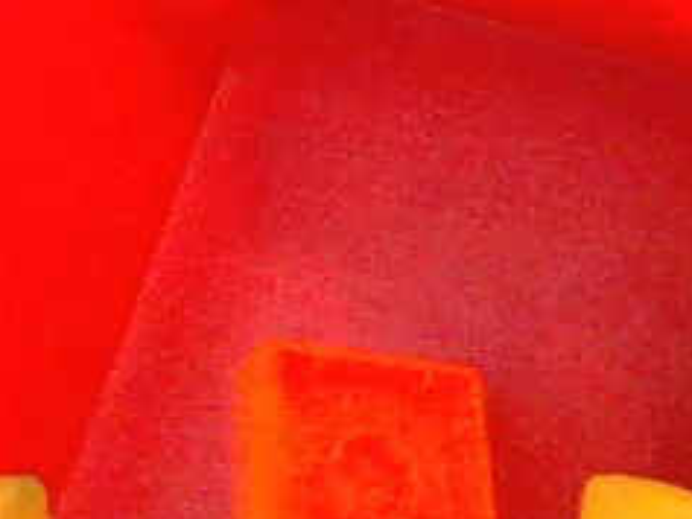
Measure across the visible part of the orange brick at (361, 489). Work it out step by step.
Real size ≈ 3.3 cm
Edge pixels: (235, 489), (491, 489)
Size in pixels = 491 - 235 = 256 px
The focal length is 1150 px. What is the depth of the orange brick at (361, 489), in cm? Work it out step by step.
Depth = focal length · real size / size in pixels = 1150 · 3.3 / 256 = 14.8 cm
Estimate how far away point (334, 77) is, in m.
0.202
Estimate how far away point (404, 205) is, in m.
0.194
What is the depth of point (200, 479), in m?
0.187
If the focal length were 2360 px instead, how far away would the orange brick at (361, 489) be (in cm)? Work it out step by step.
Depth = focal length · real size / size in pixels = 2360 · 3.3 / 256 = 30.4 cm
